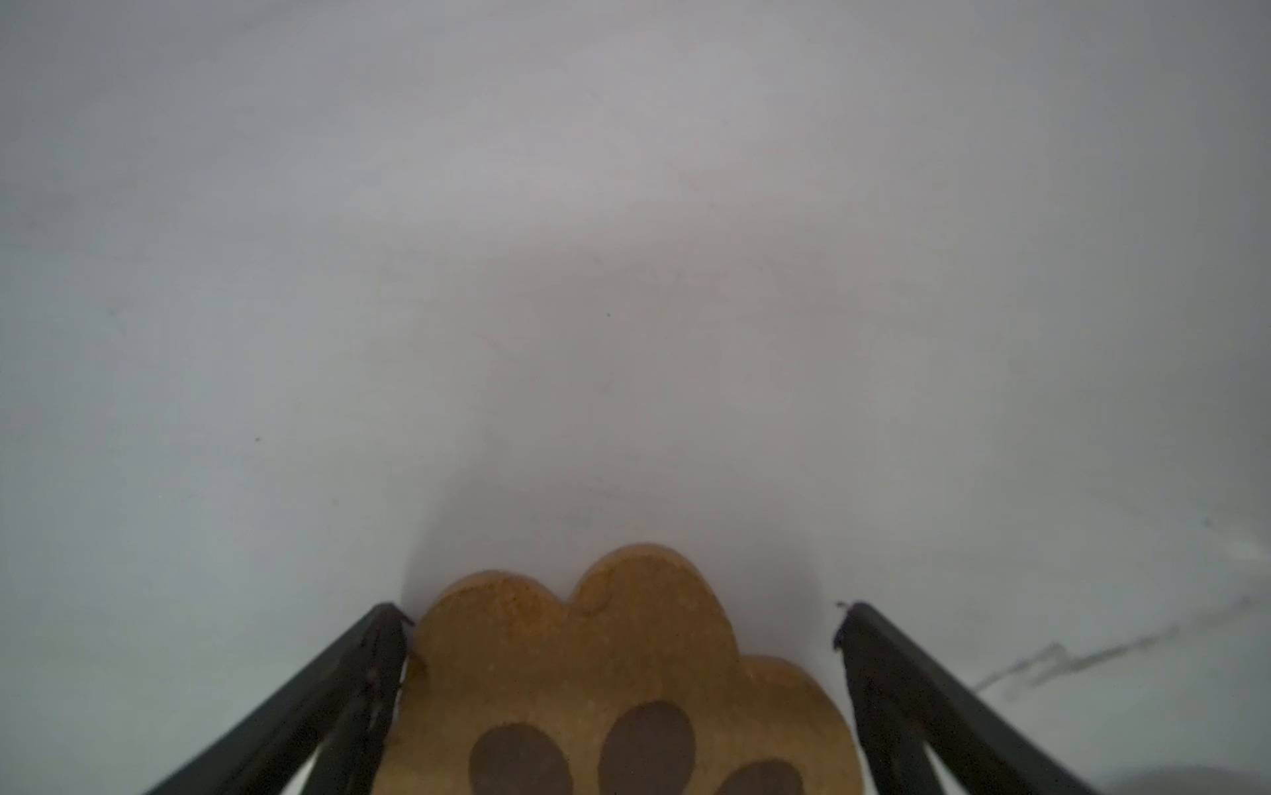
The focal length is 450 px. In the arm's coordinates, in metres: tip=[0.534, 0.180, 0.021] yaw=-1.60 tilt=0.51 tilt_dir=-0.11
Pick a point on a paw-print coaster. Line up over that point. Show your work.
Paw-print coaster: pixel (619, 688)
Where the gripper would land: (614, 629)
Offset right in the picture ~ 0.001 m
Offset up in the picture ~ -0.011 m
Picture right, in the arm's axes = (cos(yaw), sin(yaw)) = (cos(-1.60), sin(-1.60)) = (-0.029, -1.000)
Picture up, in the arm's axes = (-sin(yaw), cos(yaw)) = (1.000, -0.029)
Move = offset right * picture right + offset up * picture up = 0.001 * (-0.029, -1.000) + (-0.011) * (1.000, -0.029) = (-0.011, -0.001) m
Goal = tip + move = (0.534, 0.180) + (-0.011, -0.001) = (0.523, 0.179) m
Length of the move = sqrt((-0.011)**2 + (-0.001)**2) = 0.011 m
Lined up before the move (within 0.02 m)? 0.011 < 0.02, so yes
